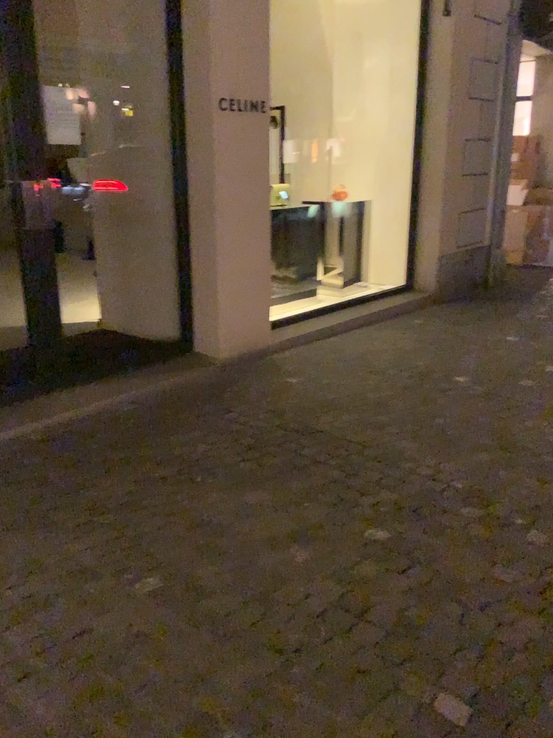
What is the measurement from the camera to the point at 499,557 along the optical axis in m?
2.63

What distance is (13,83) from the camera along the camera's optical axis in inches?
140

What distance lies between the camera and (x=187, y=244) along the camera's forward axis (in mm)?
4650

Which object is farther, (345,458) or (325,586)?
(345,458)

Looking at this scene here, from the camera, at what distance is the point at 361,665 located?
2.06 meters

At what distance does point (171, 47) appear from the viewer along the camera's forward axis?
429 centimetres

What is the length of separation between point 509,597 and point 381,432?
1.45 metres

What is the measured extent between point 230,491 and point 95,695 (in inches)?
49.6

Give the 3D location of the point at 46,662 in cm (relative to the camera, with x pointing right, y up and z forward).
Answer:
(-67, -85, 204)

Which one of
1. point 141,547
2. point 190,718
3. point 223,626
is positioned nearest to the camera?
point 190,718

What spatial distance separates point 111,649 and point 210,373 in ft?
8.49

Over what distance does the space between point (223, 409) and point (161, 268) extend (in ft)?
4.23

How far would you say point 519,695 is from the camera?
1.97 m

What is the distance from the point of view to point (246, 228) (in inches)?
185

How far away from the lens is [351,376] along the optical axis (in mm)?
4585

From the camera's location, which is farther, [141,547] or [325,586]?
[141,547]

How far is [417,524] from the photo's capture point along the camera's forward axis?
112 inches

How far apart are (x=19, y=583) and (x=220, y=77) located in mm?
3205

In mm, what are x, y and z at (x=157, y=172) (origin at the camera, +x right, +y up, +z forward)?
(-775, 1282, 4533)

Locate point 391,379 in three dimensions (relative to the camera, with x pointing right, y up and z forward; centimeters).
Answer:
(75, -7, 455)

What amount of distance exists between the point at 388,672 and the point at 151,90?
12.1 ft

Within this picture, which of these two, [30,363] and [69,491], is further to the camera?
[30,363]

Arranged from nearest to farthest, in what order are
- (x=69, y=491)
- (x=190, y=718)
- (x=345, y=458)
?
(x=190, y=718) → (x=69, y=491) → (x=345, y=458)
